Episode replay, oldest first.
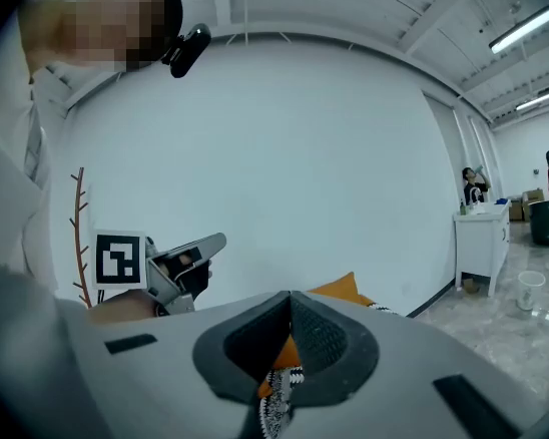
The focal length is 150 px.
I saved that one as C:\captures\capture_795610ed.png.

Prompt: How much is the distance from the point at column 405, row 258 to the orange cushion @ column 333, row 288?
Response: 0.746 meters.

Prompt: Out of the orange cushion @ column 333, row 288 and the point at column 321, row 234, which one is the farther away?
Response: The point at column 321, row 234.

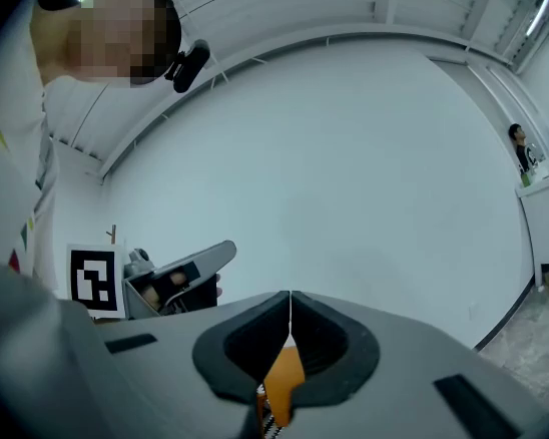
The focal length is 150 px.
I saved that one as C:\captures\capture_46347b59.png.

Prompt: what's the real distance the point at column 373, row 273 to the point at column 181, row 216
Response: 1.125 meters.

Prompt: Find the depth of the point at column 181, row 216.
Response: 0.920 meters.

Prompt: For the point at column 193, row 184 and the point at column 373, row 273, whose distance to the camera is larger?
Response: The point at column 193, row 184.

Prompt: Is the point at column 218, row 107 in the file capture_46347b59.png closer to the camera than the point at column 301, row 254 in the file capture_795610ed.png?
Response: Nope.

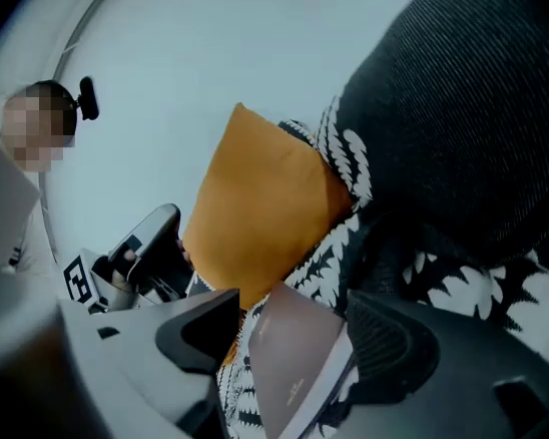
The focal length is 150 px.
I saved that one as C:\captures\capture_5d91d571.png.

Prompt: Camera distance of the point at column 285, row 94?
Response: 0.457 meters.

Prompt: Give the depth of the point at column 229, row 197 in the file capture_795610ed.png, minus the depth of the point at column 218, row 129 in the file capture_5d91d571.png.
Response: 0.318 meters.

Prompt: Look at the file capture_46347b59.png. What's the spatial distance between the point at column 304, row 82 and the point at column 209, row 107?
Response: 0.791 meters.

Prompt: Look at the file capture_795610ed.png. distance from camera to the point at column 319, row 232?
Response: 0.865 meters.

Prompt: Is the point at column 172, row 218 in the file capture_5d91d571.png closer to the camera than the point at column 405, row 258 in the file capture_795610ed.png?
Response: Yep.

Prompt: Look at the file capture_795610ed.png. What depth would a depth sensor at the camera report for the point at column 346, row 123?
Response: 0.887 meters.

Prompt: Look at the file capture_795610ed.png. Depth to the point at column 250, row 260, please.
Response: 0.831 meters.

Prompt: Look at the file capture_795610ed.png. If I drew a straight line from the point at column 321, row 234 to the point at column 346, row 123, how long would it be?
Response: 0.804 meters.

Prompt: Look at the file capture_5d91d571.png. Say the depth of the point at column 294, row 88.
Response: 0.446 meters.

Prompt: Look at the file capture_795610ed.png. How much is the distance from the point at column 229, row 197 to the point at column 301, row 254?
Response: 0.523 meters.

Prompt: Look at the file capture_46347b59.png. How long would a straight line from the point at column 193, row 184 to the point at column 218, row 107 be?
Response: 0.693 meters.

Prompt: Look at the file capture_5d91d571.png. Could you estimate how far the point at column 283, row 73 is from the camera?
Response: 0.427 meters.

